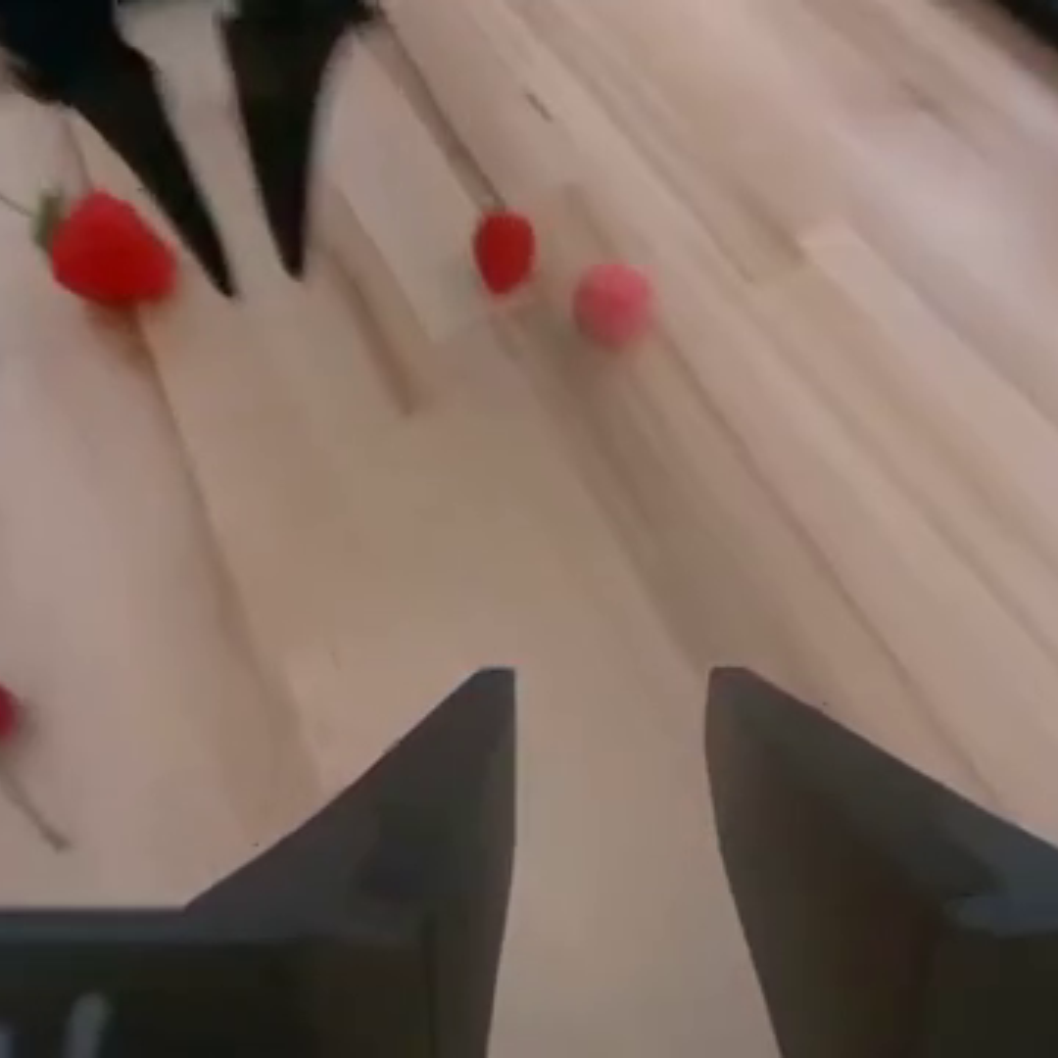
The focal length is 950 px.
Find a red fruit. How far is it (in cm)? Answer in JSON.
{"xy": [504, 233], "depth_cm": 33.6}
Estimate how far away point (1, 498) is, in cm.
31.7
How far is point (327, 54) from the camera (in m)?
0.250
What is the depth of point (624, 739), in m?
0.260
